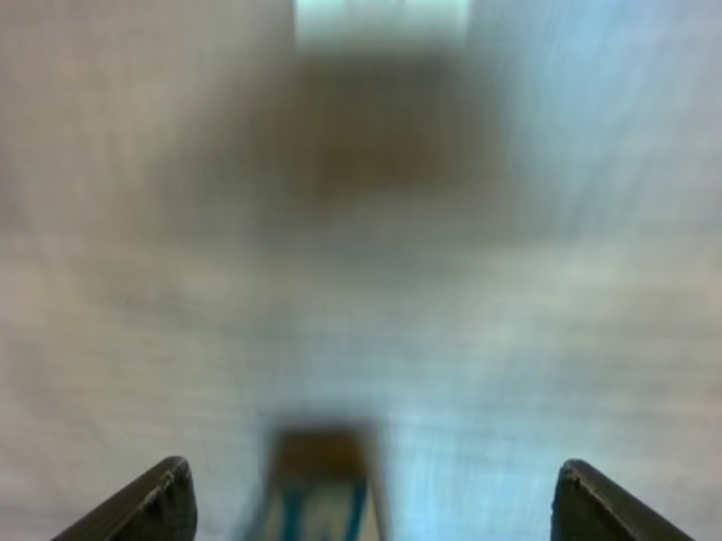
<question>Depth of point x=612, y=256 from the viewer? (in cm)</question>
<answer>13.1</answer>
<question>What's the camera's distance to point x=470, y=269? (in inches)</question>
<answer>5.3</answer>
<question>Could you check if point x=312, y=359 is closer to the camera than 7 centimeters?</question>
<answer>No.</answer>
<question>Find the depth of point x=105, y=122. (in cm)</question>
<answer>13.8</answer>
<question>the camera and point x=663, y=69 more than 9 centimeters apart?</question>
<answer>Yes.</answer>
